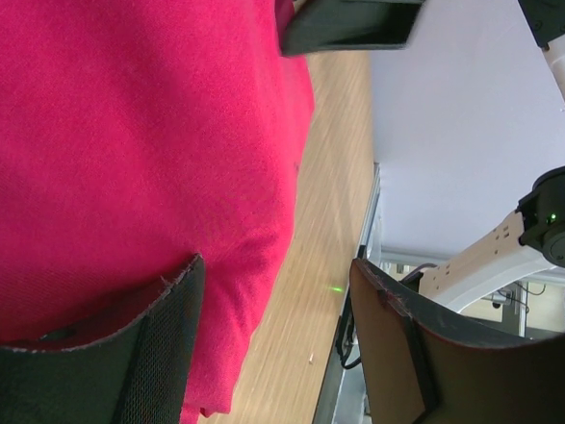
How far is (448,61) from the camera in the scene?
0.606 m

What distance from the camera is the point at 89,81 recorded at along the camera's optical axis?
0.098m

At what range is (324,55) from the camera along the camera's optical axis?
373 mm

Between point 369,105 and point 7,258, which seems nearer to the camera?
point 7,258

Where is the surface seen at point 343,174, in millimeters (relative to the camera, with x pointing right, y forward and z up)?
(81, 502, 50)

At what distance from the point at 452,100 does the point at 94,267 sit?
0.681 meters

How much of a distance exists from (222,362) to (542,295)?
3.693 feet

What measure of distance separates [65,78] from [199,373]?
4.13 inches

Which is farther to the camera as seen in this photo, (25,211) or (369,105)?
(369,105)

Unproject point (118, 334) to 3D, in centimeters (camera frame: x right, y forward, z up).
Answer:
(-3.1, 7.1, -2.3)

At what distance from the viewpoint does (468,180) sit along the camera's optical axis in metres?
0.770

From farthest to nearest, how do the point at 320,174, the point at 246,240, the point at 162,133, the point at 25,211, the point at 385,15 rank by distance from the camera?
the point at 320,174
the point at 385,15
the point at 246,240
the point at 162,133
the point at 25,211

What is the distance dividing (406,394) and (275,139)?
10.2cm

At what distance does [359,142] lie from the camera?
1.936 ft

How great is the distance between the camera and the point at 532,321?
3.260 feet

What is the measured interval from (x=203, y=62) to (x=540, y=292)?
116.4 centimetres

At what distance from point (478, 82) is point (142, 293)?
673 millimetres

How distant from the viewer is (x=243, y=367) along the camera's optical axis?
0.265 m

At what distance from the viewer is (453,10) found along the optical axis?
0.552 meters

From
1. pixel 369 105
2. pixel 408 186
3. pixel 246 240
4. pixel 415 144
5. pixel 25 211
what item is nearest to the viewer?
pixel 25 211

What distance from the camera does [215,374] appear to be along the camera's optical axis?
14.0cm

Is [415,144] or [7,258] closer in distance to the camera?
[7,258]

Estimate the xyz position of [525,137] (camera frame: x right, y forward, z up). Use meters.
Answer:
(0.435, 0.665, 0.133)
